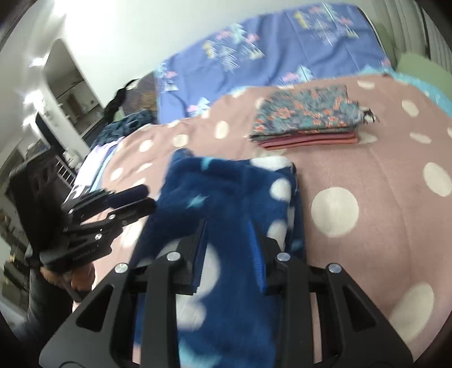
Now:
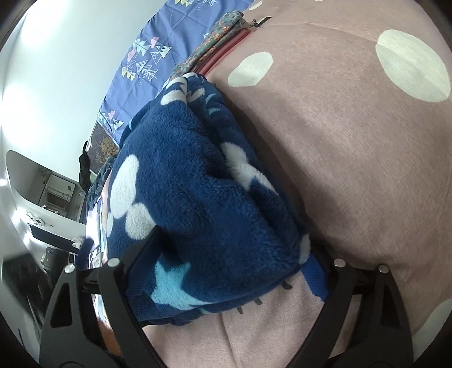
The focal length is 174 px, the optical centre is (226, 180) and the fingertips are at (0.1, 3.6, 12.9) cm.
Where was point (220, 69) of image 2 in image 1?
[310, 168]
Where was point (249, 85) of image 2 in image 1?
[325, 233]
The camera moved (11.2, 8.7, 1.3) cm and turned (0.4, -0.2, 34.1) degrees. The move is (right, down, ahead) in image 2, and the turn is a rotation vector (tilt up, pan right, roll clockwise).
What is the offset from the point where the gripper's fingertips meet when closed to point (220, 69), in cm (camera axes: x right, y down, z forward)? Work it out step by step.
In image 1: (310, 168)
Lens distortion: too large to triangulate
Estimated depth ≈ 24.6 cm
Right of the camera ≈ -0.9 cm
Down from the camera ≈ -18.2 cm
Offset = (right, down, depth) − fingertips = (-0.9, -18.2, 24.6) − (0.1, 3.6, 12.9) = (-1.0, -21.8, 11.7) cm
Between the fingers? no
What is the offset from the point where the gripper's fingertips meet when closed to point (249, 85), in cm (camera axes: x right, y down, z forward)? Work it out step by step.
In image 1: (325, 233)
Lens distortion: too large to triangulate
Estimated depth ≈ 16.6 cm
Right of the camera ≈ 2.5 cm
Down from the camera ≈ -10.2 cm
Offset = (right, down, depth) − fingertips = (2.5, -10.2, 16.6) − (0.1, 3.6, 12.9) = (2.4, -13.8, 3.7) cm
Between the fingers? no
